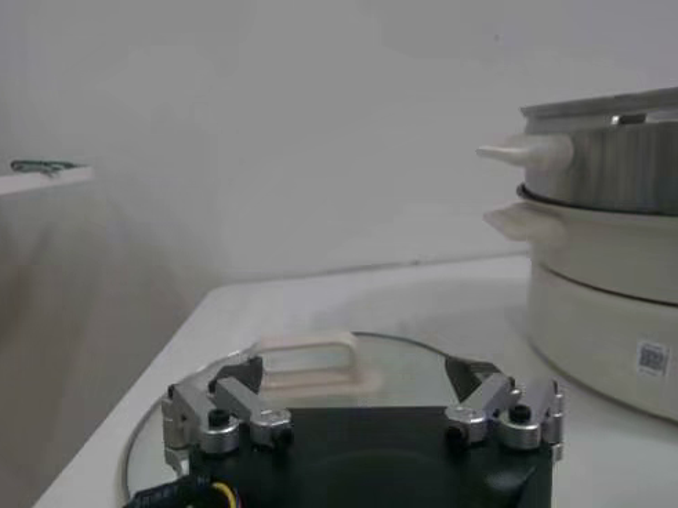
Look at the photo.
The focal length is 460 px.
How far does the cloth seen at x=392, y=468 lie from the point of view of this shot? Not in the image
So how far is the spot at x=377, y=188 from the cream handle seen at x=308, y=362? 15.6 inches
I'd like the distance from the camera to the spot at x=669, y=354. 11.3 inches
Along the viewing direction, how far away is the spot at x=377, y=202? 27.6 inches
